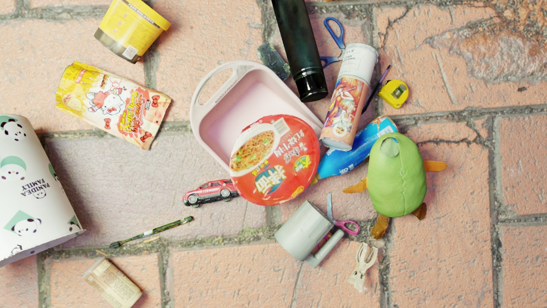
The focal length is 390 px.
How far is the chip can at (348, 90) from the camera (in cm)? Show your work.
Edges: (364, 44), (334, 148)
Actual size across the view ≈ 22.5 cm
Size in pixels = sqrt((364 - 334)^2 + (148 - 44)^2) = 108 px
Distance from the camera = focal length * actual size / size in pixels = 390 * 22.5 / 108 = 81.2 cm
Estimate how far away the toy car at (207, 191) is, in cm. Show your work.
Edges: (182, 198), (235, 188)
Actual size across the view ≈ 11.5 cm
Size in pixels = sqrt((235 - 182)^2 + (198 - 188)^2) = 54 px
Distance from the camera = focal length * actual size / size in pixels = 390 * 11.5 / 54 = 83.1 cm
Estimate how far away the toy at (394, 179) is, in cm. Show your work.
Edges: (421, 156), (371, 233)
Actual size across the view ≈ 19.4 cm
Size in pixels = sqrt((421 - 371)^2 + (233 - 156)^2) = 92 px
Distance from the camera = focal length * actual size / size in pixels = 390 * 19.4 / 92 = 82.2 cm
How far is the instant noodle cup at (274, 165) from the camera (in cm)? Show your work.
Edges: (275, 114), (274, 205)
Actual size across the view ≈ 18.3 cm
Size in pixels = sqrt((275 - 274)^2 + (205 - 114)^2) = 91 px
Distance from the camera = focal length * actual size / size in pixels = 390 * 18.3 / 91 = 78.4 cm
